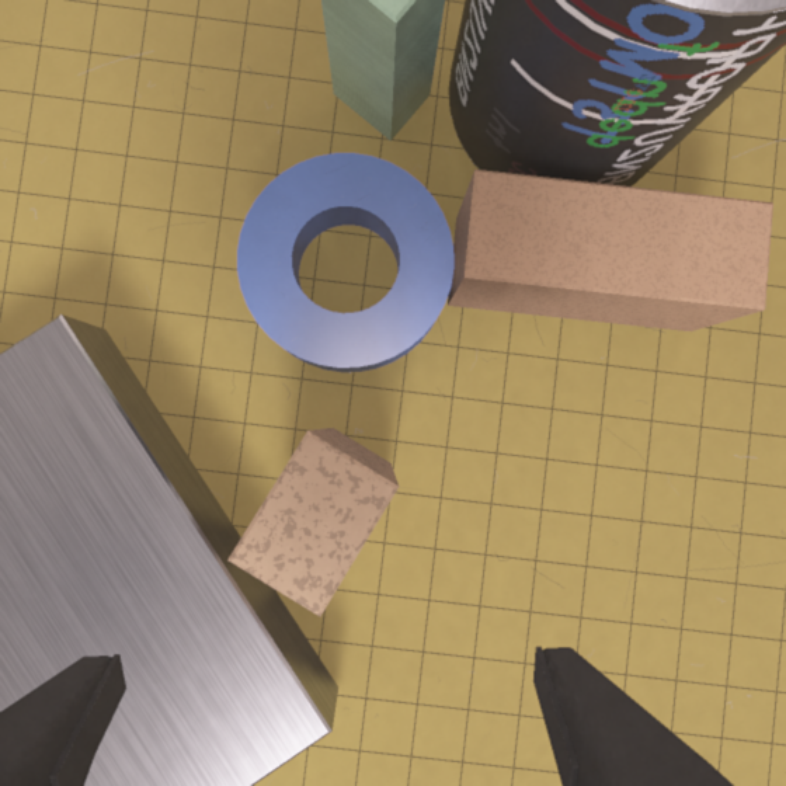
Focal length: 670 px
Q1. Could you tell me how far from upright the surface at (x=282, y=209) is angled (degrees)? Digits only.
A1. 90

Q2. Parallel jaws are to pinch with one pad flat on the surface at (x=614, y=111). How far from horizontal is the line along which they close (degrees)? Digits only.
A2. 0

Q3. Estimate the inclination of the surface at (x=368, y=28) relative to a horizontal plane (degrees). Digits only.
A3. 90

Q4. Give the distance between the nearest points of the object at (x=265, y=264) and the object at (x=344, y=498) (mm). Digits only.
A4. 18

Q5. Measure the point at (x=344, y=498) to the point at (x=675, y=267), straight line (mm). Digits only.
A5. 107

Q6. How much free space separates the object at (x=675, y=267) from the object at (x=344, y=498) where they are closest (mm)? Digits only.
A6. 53

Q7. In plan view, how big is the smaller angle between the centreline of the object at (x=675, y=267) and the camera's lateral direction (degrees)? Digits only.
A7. 6

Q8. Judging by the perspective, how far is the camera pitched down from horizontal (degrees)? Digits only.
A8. 87

